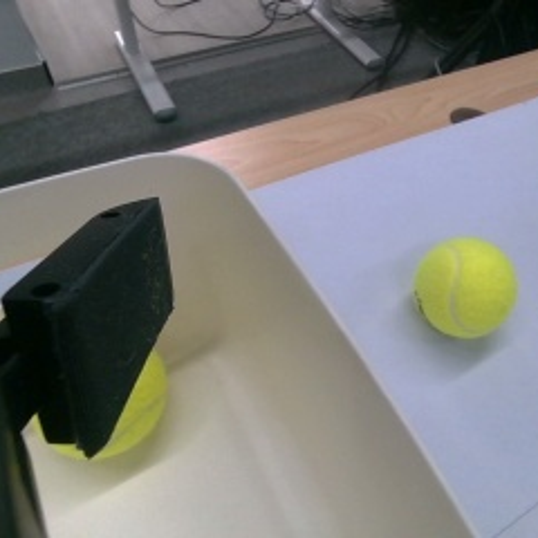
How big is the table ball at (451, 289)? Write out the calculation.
Actual span ≈ 6.3 cm
Edge pixels: (413, 289), (516, 289)
Span in the image = 516 - 413 = 103 px
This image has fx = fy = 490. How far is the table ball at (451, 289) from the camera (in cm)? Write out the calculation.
Distance from the camera = focal length · actual span / span in the image = 490 · 6.3 / 103 = 30.0 cm
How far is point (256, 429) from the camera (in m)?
0.28
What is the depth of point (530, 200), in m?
0.43
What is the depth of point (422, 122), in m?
0.53
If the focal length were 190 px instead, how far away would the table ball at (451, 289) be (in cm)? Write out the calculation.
Distance from the camera = focal length · actual span / span in the image = 190 · 6.3 / 103 = 11.6 cm
